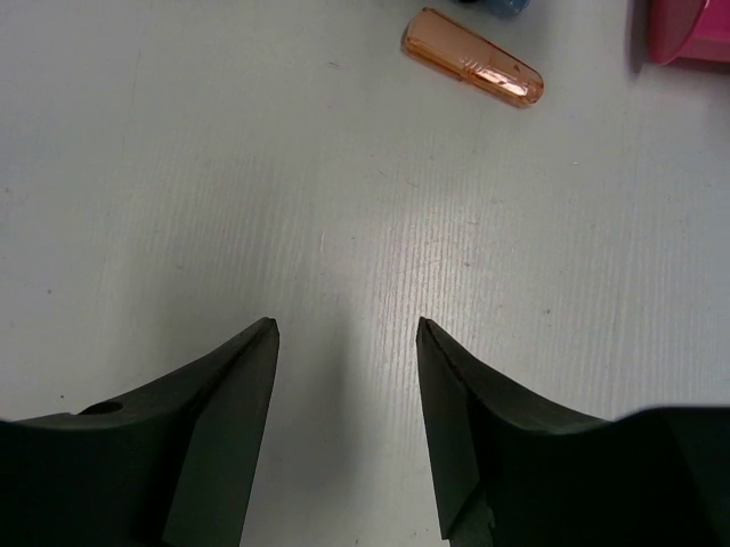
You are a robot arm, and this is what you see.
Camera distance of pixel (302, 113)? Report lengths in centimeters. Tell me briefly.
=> In this image, the depth of pixel (302, 113) is roughly 25.3 cm.
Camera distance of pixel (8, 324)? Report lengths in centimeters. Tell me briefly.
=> In this image, the depth of pixel (8, 324) is roughly 23.2 cm.
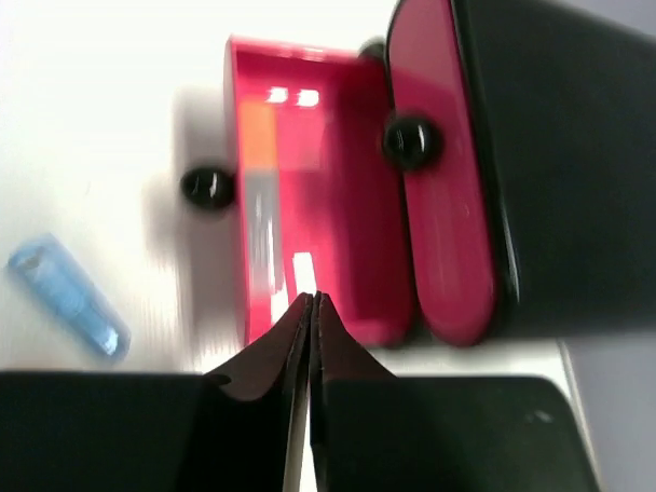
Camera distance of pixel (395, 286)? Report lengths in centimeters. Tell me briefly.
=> In this image, the depth of pixel (395, 286) is roughly 24.6 cm.
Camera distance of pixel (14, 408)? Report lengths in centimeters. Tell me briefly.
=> In this image, the depth of pixel (14, 408) is roughly 3.2 cm.
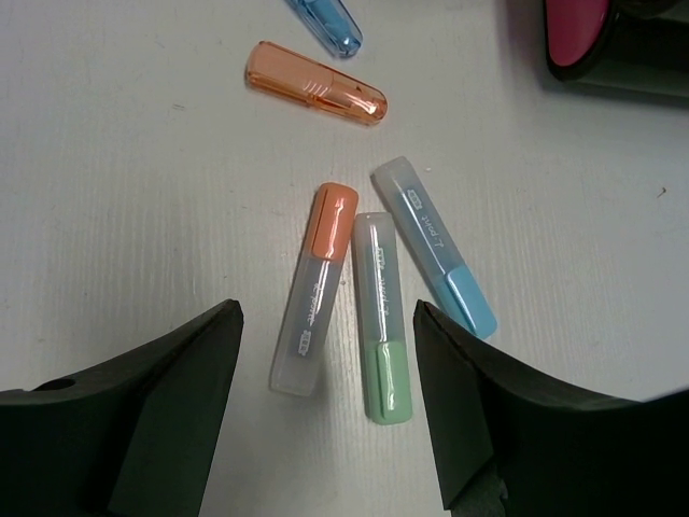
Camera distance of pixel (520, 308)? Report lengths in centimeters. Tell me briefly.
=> In this image, the depth of pixel (520, 308) is roughly 26.3 cm.
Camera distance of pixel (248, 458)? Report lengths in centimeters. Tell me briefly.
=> In this image, the depth of pixel (248, 458) is roughly 22.1 cm.
